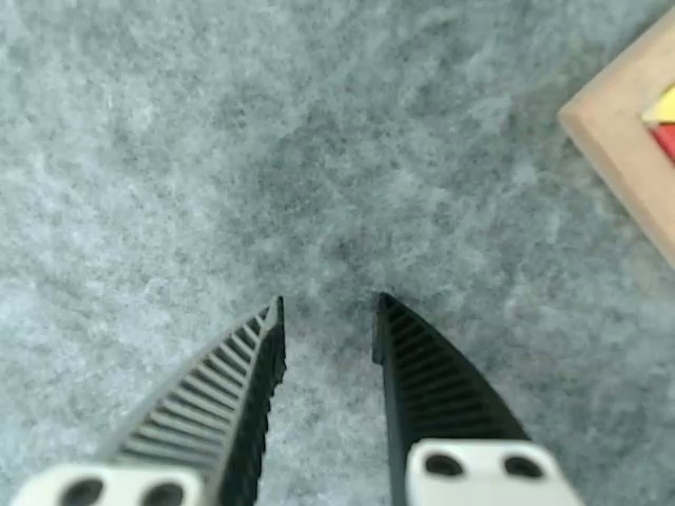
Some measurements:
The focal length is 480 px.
Distance of point (532, 60) from the lens?
A. 10 cm
B. 15 cm
A.
how far away is point (636, 336) from the camera in this shot
A. 18 cm
B. 12 cm
B.
How far from the camera would you say point (87, 238) is?
A. 7 cm
B. 12 cm
B.
Compute the depth of point (188, 260) in camera coordinates.
A. 7 cm
B. 12 cm
B.
